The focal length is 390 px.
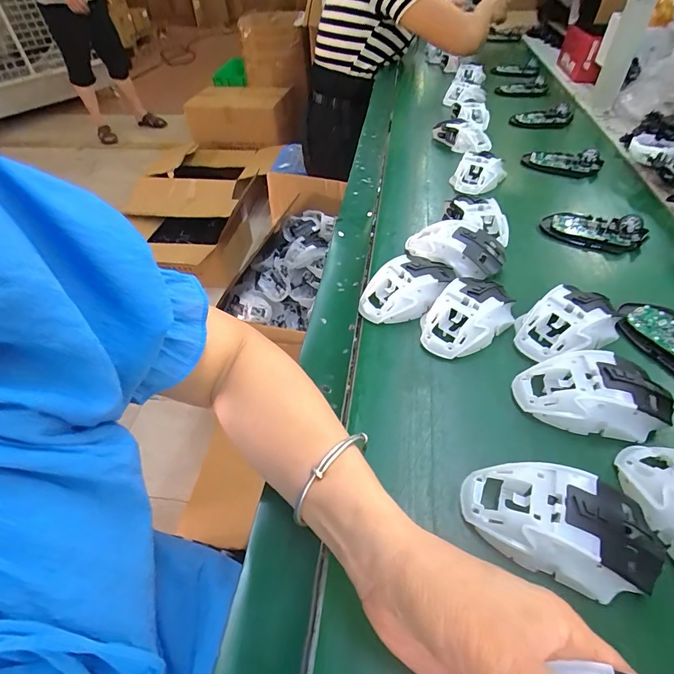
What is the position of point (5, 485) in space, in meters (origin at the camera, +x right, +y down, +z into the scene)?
(-0.137, 0.061, 0.162)

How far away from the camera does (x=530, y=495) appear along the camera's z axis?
0.841ft

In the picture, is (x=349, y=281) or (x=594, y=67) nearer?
(x=349, y=281)

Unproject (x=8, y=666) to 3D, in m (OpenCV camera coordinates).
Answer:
(-0.135, 0.135, 0.161)

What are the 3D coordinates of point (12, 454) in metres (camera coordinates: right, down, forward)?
(-0.136, 0.049, 0.164)

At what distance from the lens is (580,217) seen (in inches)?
20.16

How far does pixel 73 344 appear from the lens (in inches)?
6.87

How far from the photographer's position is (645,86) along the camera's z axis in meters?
0.724

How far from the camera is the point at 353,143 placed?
1135 millimetres

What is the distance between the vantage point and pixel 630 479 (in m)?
0.277

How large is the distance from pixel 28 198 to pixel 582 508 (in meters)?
0.341

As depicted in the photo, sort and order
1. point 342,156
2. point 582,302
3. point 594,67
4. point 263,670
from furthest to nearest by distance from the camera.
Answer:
point 342,156 → point 594,67 → point 582,302 → point 263,670

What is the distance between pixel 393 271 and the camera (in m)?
0.421

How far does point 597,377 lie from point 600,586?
0.484 ft

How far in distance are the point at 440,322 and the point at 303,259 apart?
24.28 inches

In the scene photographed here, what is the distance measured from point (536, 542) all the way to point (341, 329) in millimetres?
242

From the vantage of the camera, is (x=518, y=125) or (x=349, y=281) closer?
(x=349, y=281)

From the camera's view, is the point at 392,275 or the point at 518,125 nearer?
the point at 392,275

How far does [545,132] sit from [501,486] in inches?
29.68

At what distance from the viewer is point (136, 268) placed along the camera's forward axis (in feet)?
0.680

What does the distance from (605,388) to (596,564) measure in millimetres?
133

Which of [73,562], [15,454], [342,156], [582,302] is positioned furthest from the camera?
[342,156]

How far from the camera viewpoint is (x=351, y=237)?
20.61 inches
